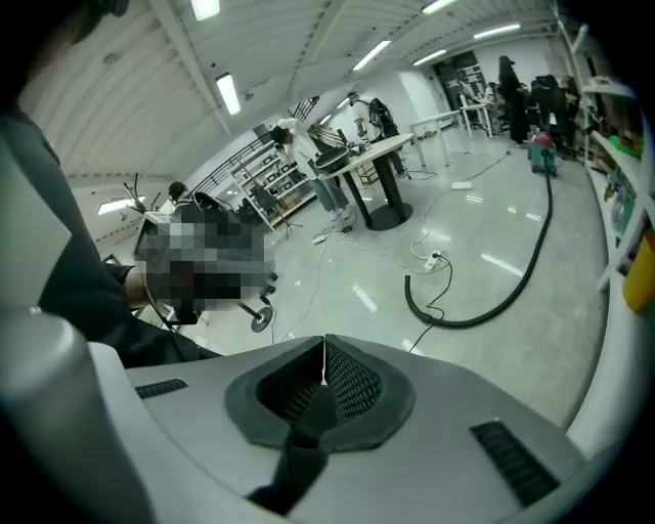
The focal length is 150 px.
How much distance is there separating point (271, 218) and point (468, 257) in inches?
162.60

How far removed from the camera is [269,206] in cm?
260.1

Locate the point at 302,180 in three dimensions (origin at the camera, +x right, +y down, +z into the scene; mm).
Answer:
(-574, -2024, 3683)

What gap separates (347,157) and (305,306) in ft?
4.394

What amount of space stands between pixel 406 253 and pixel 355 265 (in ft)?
1.544

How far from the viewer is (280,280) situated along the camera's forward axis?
6.439ft

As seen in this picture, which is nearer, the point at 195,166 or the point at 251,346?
the point at 251,346

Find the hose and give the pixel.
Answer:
(514, 295)

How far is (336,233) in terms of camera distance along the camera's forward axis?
81.92 inches

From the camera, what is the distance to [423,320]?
783mm

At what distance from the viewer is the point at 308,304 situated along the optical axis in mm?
1395

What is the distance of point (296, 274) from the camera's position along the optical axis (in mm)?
1878

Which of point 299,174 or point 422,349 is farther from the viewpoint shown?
point 299,174

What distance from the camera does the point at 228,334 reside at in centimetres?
166.3

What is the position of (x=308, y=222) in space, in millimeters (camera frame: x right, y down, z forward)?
(-320, -730, 2967)

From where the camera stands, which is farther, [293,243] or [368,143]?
[293,243]

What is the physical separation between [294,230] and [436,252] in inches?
101.58

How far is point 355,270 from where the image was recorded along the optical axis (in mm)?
1390
